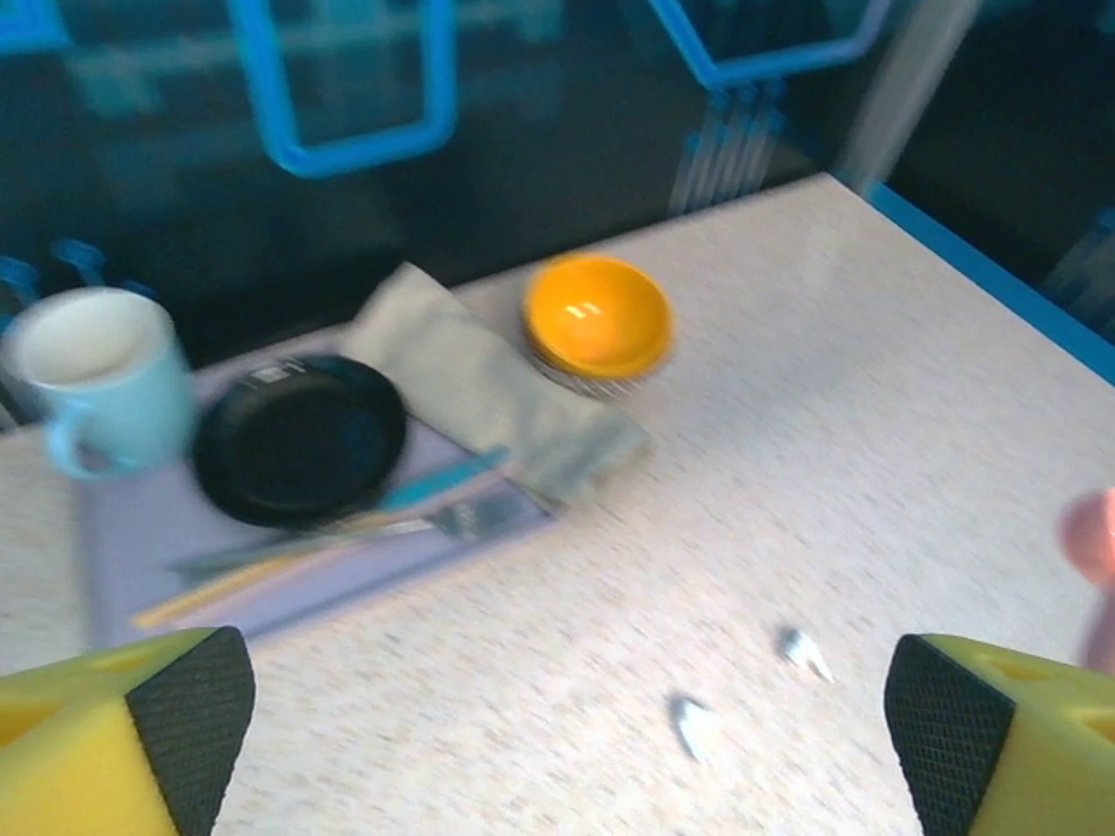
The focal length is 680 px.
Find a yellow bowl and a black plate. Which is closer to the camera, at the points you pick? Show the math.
Yellow bowl: pixel (598, 314), depth ≈ 54.8 cm
Black plate: pixel (300, 444), depth ≈ 48.2 cm
Compare the depths: 48.2 < 54.8
Closer to the camera: black plate
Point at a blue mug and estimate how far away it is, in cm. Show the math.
Position in the image: (94, 349)
Opposite edges: (71, 290), (136, 471)
Apparent span = sqrt((136 - 71)^2 + (471 - 290)^2) = 192 px
Physical span ≈ 12.2 cm
Depth = focal length * physical span / apparent span = 680 * 12.2 / 192 = 43.2 cm
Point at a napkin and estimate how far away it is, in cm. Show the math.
Position in the image: (466, 384)
Opposite edges: (459, 443), (520, 356)
Apparent span = sqrt((520 - 459)^2 + (443 - 356)^2) = 106 px
Physical span ≈ 8.0 cm
Depth = focal length * physical span / apparent span = 680 * 8.0 / 106 = 51.3 cm
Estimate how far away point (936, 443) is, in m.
0.562
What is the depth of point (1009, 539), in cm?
50.9
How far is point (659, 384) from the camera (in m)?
0.572
